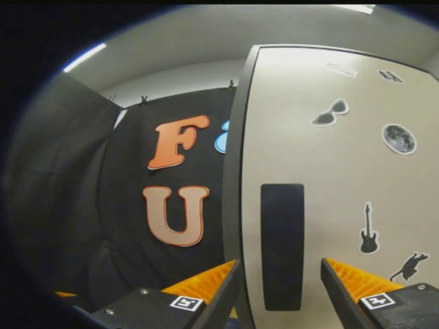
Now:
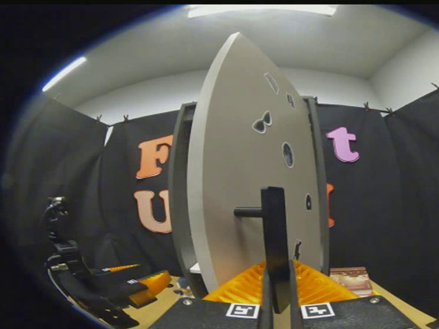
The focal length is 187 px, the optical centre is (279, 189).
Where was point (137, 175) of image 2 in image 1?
[149, 166]
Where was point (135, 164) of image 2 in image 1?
[149, 151]
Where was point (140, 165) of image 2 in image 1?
[155, 152]
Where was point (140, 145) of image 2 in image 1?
[158, 127]
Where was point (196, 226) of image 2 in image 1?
moved
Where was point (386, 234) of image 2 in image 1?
hidden
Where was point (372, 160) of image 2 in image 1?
hidden
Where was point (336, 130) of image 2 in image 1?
hidden
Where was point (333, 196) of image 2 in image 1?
hidden
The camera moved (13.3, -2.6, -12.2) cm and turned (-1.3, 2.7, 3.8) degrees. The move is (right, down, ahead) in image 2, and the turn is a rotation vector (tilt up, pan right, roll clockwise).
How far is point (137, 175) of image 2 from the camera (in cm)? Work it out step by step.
Same point in image 1: (149, 166)
Lens distortion: too large to triangulate
Depth by eye ≈ 78.7 cm
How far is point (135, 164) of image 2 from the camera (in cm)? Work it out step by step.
Same point in image 1: (149, 151)
Lens distortion: too large to triangulate
Depth by eye ≈ 79.3 cm
